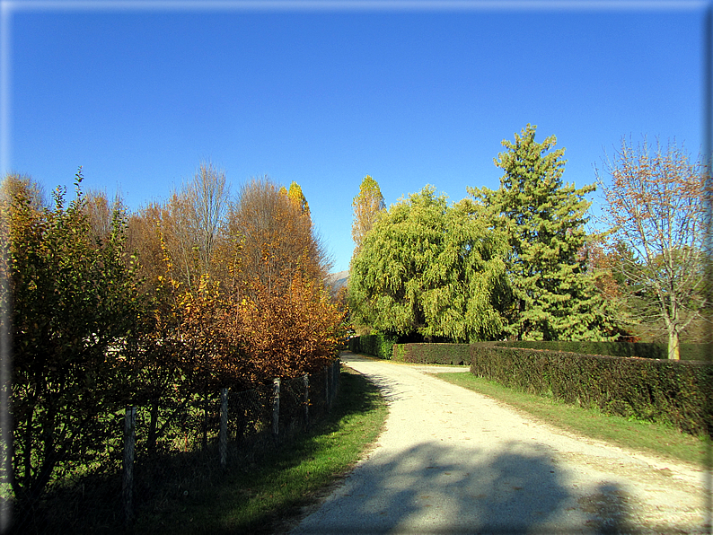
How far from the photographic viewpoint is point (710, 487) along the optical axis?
223 inches

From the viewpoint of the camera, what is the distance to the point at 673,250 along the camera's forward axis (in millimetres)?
17062

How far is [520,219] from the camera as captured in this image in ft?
119

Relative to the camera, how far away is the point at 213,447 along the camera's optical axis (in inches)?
264

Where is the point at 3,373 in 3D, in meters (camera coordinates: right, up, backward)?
(-3.21, -0.97, -4.13)

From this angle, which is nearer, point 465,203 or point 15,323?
point 15,323

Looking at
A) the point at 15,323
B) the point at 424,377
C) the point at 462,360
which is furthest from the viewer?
the point at 462,360

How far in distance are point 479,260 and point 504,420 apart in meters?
20.5

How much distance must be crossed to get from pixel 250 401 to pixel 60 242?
13.0 feet

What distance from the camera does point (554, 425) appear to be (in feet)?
33.3

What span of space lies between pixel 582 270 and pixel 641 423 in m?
27.4

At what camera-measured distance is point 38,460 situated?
181 inches

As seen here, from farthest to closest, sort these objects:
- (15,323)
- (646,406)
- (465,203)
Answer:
1. (465,203)
2. (646,406)
3. (15,323)

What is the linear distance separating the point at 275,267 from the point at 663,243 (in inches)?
831

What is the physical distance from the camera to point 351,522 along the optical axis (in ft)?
15.7

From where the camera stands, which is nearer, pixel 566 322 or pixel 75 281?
pixel 75 281

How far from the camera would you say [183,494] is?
563 centimetres

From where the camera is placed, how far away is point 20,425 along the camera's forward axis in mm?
4332

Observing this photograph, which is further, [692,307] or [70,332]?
[692,307]

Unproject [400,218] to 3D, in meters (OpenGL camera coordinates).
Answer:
(3.20, 3.59, -33.41)

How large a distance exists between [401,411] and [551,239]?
2608cm

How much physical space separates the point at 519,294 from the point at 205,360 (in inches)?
1222

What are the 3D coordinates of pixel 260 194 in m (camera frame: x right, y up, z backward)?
(-6.90, 5.28, -32.81)
